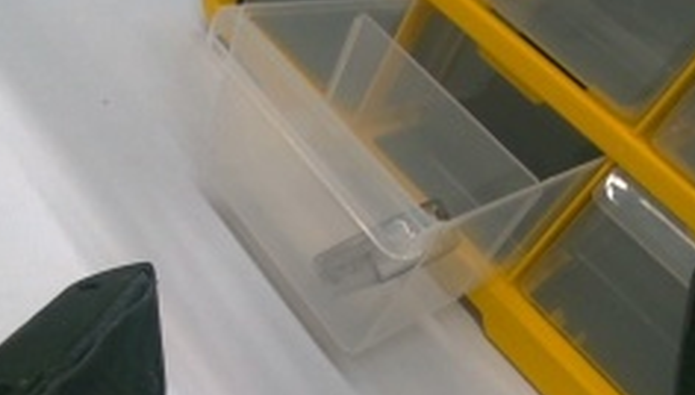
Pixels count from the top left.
1. does the camera sit more than 7 inches from the surface at (637, 346)
Answer in JSON.
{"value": true}
2. Is the distance from the camera to the drawer near (375, 196) smaller than the distance from the camera to the surface at (210, 207)? Answer in JSON.
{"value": true}
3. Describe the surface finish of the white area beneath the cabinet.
Smooth and plain
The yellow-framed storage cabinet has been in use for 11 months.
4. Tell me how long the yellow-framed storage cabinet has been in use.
The yellow-framed storage cabinet has been in use for 11 months.
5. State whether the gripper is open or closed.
The gripper is open, with its dark fingers far apart.
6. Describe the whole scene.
A clear plastic drawer is pulled out of a yellow-framed storage cabinet on a white surface, with a small, clear and greyish object visible through its side. Other clear drawers sit in the cabinet to the right. Dark gripper fingers show at the left and right edges of the photo.
